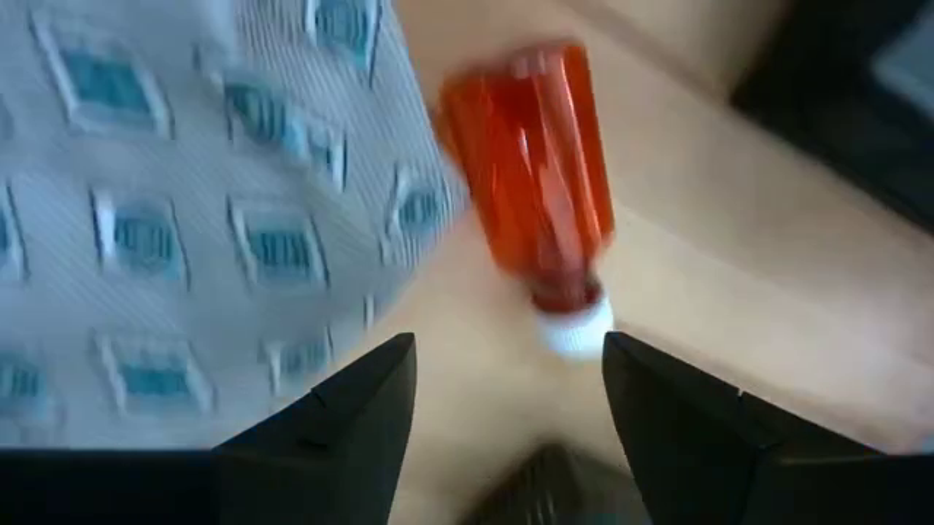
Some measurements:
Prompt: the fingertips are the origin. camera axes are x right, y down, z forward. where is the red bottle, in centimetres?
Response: (0.2, -6.2, 1.4)

